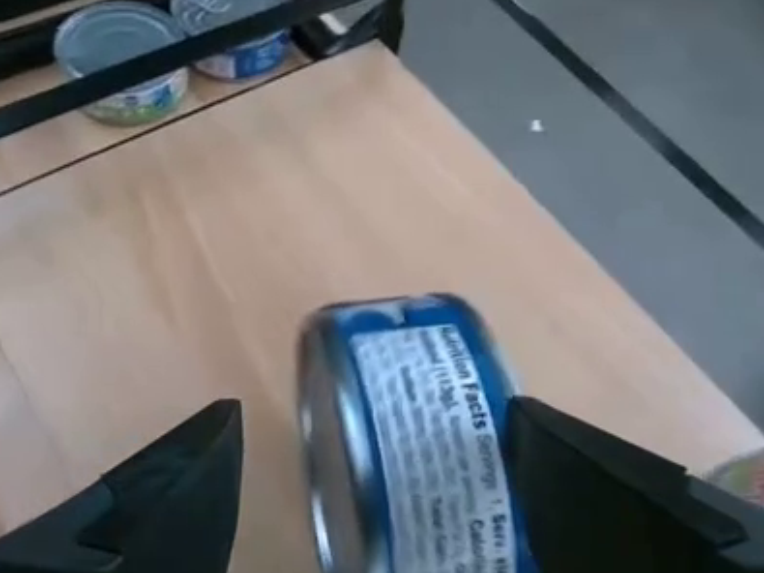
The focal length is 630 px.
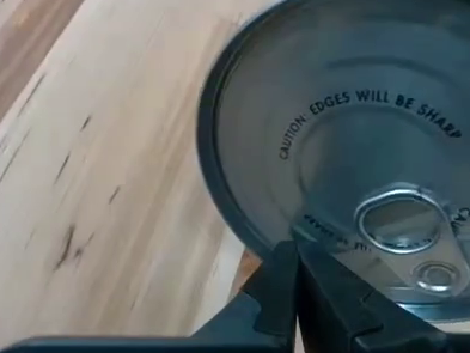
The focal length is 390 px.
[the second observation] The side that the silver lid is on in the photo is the right.
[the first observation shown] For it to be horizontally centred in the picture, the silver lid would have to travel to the right.
